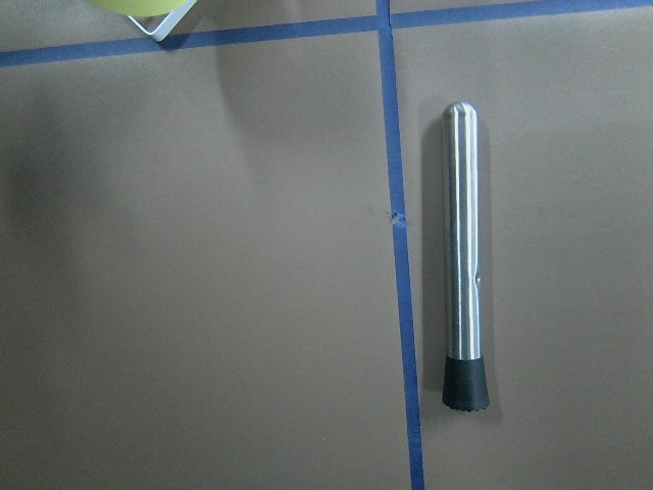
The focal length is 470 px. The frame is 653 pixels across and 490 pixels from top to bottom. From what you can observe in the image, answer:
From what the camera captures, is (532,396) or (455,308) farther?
(532,396)

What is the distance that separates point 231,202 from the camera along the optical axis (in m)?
0.334

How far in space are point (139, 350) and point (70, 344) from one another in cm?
5.0

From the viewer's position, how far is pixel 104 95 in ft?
1.070

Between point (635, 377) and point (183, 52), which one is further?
point (635, 377)

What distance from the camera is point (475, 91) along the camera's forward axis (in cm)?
32.7

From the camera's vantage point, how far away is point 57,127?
1.077ft

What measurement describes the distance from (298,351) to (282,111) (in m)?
0.171

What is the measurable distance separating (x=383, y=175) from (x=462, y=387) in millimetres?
156

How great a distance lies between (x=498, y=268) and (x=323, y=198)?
134mm

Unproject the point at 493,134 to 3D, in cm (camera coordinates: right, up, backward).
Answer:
(11.6, 7.9, -33.0)

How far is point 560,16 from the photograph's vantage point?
322 mm

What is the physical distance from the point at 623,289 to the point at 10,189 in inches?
17.41

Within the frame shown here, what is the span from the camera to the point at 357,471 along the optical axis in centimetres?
35.5

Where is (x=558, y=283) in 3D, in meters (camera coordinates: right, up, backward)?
(0.166, -0.026, -0.341)

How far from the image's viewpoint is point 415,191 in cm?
33.4

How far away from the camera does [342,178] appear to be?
0.333 meters

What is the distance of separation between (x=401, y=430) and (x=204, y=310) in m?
0.170

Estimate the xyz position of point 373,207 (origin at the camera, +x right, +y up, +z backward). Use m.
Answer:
(0.033, 0.028, -0.335)

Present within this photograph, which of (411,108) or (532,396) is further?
(532,396)

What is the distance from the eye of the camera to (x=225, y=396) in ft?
1.145
